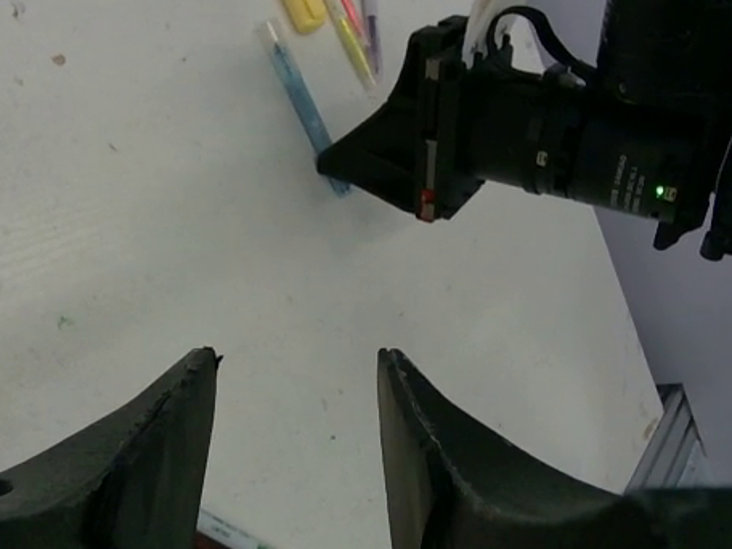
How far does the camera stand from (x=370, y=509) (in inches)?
15.12

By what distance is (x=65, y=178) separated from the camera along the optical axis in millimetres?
281

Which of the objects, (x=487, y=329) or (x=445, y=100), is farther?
(x=487, y=329)

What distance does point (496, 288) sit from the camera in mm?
532

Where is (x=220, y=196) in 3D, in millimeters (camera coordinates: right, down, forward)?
(-81, -43, 343)

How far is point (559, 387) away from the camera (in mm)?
578

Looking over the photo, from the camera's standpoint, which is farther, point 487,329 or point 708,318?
point 708,318

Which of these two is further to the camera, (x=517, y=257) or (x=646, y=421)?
(x=646, y=421)

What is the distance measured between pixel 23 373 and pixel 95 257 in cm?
6.0

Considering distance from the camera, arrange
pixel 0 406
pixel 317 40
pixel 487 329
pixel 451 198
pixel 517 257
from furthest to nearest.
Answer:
pixel 517 257 > pixel 487 329 > pixel 317 40 > pixel 451 198 > pixel 0 406

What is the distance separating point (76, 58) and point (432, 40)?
0.17 m

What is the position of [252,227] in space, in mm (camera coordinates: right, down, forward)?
(-65, -27, 356)

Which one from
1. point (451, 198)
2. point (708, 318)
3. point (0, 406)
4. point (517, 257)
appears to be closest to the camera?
point (0, 406)

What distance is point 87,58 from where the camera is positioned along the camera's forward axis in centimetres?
29.9

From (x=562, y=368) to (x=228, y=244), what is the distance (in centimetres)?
37.2

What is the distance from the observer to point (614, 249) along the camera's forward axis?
762 millimetres

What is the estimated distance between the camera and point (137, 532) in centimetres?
7.8

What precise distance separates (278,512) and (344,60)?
301 mm

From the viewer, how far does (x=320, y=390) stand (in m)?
0.37

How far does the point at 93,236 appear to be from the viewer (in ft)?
0.94

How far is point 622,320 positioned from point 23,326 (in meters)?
0.62

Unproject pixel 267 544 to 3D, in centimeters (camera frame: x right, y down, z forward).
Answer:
(-5.2, 14.1, 32.7)

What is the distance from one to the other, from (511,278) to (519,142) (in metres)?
0.26
